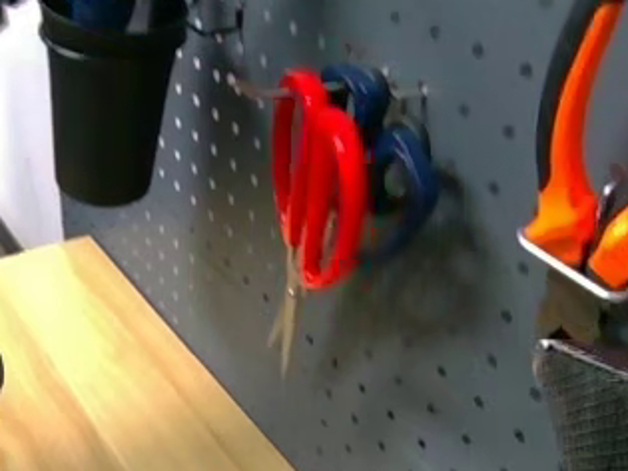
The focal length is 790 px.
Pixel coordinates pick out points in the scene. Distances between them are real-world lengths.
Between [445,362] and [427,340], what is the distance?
0.043ft

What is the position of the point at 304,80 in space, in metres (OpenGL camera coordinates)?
(-0.005, 0.063, -0.331)

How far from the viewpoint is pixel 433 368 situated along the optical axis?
1.207ft

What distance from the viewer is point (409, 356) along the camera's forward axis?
1.243ft

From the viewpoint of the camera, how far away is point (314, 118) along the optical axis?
0.325 metres

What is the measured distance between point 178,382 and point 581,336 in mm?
348

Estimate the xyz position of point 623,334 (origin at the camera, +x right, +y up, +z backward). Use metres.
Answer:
(0.104, -0.034, -0.281)

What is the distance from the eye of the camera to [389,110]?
0.343 meters

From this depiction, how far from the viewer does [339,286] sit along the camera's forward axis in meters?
0.410

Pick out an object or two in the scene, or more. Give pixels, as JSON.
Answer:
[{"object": "black cup", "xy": [106, 92]}]

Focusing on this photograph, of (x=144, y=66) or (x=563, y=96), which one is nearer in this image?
(x=563, y=96)

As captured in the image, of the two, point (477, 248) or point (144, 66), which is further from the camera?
point (144, 66)

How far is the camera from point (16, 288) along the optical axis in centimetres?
65.3

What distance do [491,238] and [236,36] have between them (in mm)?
190

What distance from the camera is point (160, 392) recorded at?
1.819 ft

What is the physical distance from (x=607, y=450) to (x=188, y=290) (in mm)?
508

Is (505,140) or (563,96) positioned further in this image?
(505,140)

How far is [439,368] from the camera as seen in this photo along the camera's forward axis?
36.5 cm
